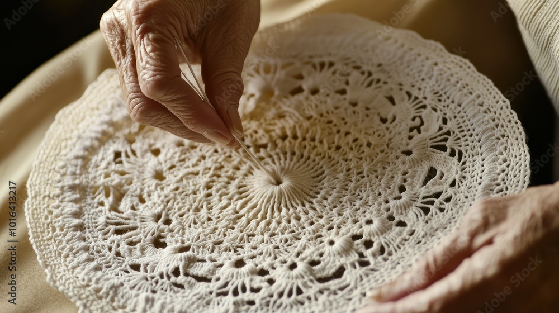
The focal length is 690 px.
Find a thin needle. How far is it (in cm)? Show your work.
Position in the image: (207, 101)
Opposite edges: (174, 38), (276, 183)
Apparent span = √((276 - 174)² + (183 - 38)²) = 177 px
True span ≈ 9.0 cm
Distance = focal length × true span / apparent span = 690 × 9.0 / 177 = 35.1 cm
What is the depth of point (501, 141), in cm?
32.9
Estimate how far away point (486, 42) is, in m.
0.39
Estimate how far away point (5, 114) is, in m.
0.41
